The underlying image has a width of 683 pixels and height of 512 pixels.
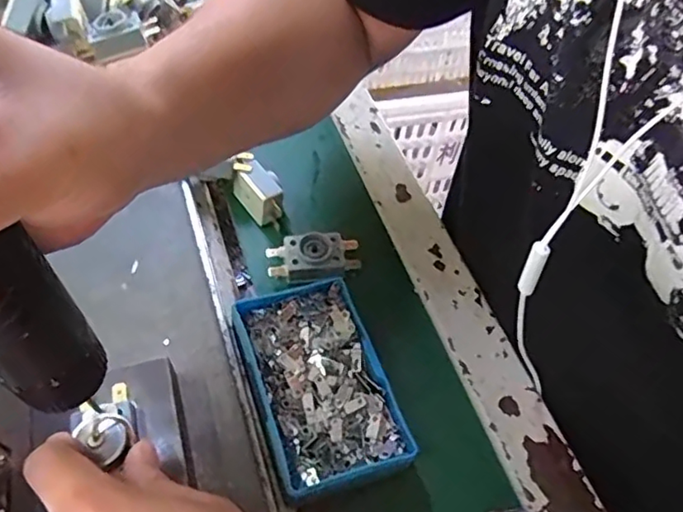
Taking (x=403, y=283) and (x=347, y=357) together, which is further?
(x=403, y=283)

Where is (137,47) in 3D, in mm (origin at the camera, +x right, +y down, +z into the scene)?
(-145, -149, 411)

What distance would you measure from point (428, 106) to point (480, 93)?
1.249 ft

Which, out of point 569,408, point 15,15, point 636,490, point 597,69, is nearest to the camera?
point 597,69

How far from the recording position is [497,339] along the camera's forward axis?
1.202 feet

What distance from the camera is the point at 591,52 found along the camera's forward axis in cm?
25.2

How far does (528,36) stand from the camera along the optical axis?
0.939 ft

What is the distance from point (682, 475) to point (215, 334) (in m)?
0.238

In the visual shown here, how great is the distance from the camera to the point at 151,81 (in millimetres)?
197

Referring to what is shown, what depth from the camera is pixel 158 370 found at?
0.284 m

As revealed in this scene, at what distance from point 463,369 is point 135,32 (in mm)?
316

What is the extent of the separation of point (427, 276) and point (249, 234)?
12.4cm

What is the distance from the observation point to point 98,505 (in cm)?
18.7

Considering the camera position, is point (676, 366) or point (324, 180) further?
point (324, 180)

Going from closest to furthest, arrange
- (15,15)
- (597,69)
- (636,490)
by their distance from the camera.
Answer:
(597,69) < (636,490) < (15,15)

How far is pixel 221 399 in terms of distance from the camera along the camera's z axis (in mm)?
305

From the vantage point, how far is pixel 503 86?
0.310m

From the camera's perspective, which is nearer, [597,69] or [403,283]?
[597,69]

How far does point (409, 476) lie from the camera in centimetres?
32.5

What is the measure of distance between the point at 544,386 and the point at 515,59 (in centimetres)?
18.4

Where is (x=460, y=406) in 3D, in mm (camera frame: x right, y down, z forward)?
(69, 88, 345)

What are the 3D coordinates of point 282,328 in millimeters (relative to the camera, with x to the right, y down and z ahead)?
(-35, 43, 347)

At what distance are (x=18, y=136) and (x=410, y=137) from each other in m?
0.645
